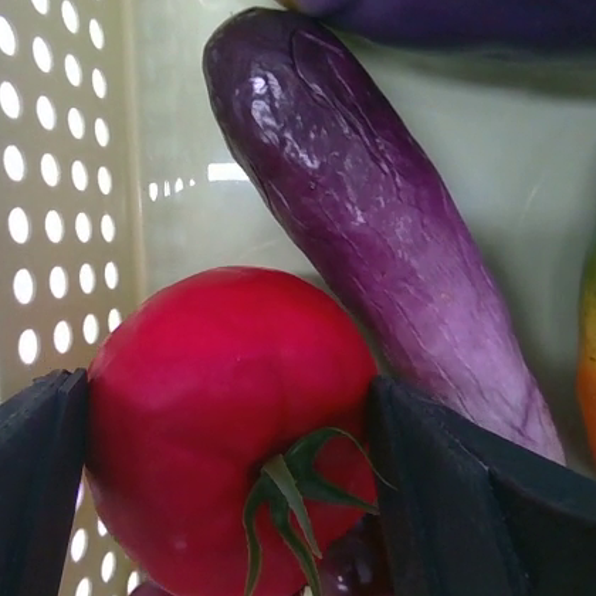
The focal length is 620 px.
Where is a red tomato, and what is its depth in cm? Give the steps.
Location: (233, 369)
Edge pixels: (155, 581), (279, 271)
Apparent size = sqrt((279 - 155)^2 + (581 - 271)^2) = 334 px
True size ≈ 7.4 cm
Depth = focal length * true size / apparent size = 620 * 7.4 / 334 = 13.7 cm
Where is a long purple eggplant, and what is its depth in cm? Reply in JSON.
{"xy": [329, 155], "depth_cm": 15.6}
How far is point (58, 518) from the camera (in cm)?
12.4
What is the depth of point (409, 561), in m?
0.115
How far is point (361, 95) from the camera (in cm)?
15.8
